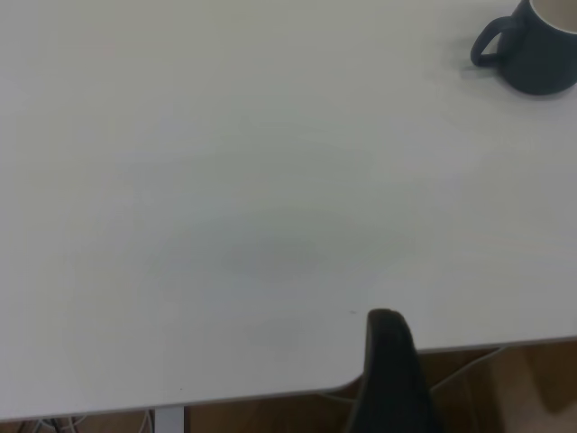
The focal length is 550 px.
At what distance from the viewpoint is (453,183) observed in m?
0.534

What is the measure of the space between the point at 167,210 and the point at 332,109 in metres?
0.197

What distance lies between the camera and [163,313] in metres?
0.475

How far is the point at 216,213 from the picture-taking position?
0.517 meters

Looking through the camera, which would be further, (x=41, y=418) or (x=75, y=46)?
(x=75, y=46)

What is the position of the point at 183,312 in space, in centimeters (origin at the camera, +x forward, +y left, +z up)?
(47.6, 9.6, -7.7)

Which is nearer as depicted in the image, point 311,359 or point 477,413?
point 311,359

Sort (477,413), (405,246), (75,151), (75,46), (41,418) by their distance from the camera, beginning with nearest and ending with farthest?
(41,418) → (405,246) → (75,151) → (75,46) → (477,413)

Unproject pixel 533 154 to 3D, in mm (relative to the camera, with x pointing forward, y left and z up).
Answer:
(550, -235, 68)

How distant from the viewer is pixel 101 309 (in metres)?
0.476

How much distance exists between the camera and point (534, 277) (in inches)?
19.47

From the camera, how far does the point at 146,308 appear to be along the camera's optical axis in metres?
0.477

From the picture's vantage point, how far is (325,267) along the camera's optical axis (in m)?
0.495

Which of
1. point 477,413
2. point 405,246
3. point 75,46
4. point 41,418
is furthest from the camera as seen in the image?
point 477,413

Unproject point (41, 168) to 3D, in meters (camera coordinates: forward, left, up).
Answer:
(0.534, 0.242, 0.053)

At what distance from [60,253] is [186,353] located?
148mm

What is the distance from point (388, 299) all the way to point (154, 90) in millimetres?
319

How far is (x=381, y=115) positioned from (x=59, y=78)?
337mm

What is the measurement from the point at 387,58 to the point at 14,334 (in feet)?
1.478

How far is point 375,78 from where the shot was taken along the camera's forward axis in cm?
58.8

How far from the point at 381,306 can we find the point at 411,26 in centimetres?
32.8

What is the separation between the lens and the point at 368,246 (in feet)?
1.656

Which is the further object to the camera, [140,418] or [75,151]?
[140,418]
